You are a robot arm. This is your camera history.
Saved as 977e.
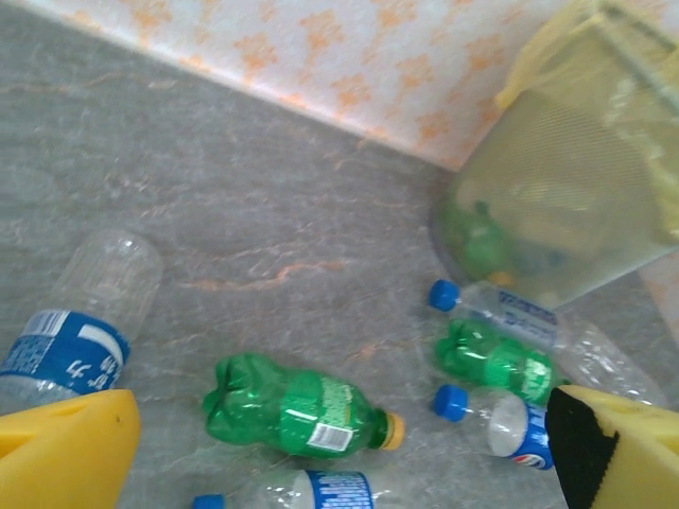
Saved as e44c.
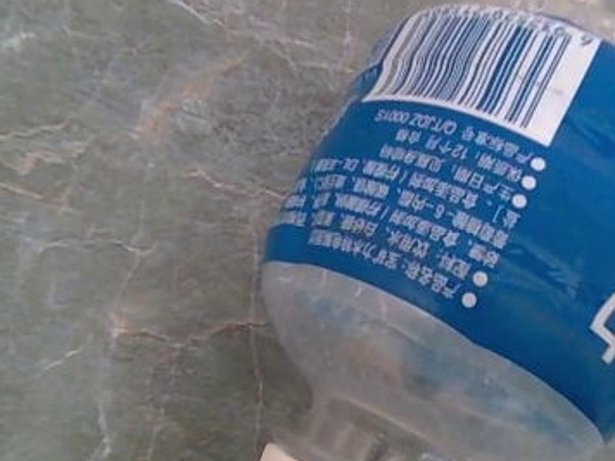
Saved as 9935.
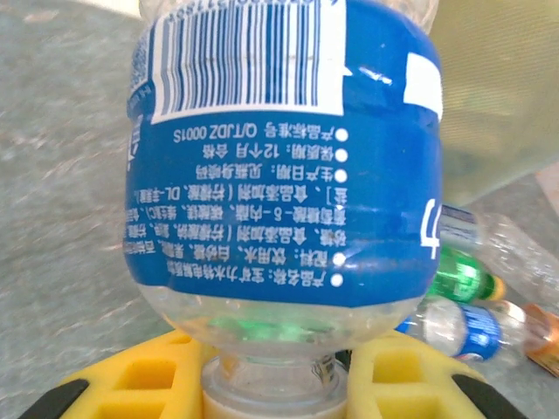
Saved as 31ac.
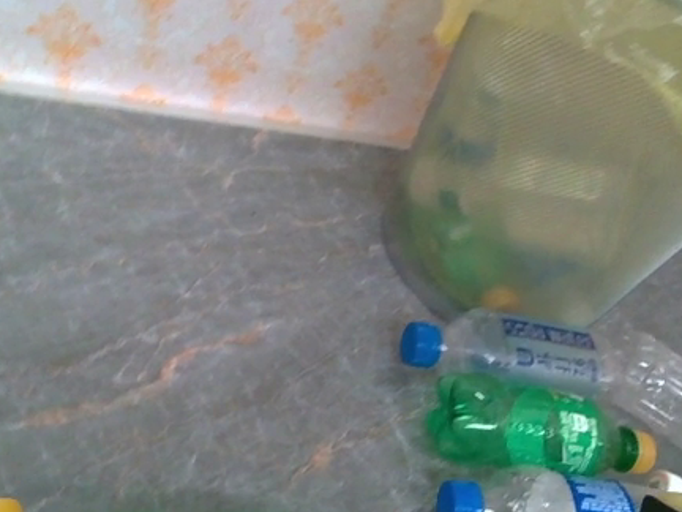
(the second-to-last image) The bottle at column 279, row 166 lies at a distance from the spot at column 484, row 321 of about 0.359 meters.
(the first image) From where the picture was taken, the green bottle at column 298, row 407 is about 0.285 meters away.
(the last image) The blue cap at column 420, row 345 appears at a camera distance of 0.431 meters.
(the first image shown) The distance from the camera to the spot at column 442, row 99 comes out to 0.619 meters.
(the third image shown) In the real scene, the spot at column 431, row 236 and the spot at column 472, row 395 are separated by 0.028 meters, point to point.
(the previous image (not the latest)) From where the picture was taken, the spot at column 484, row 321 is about 0.329 meters away.
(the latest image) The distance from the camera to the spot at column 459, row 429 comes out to 0.390 meters.
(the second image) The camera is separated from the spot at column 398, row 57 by 0.099 meters.
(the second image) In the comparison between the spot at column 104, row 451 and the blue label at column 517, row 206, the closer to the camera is the blue label at column 517, row 206.
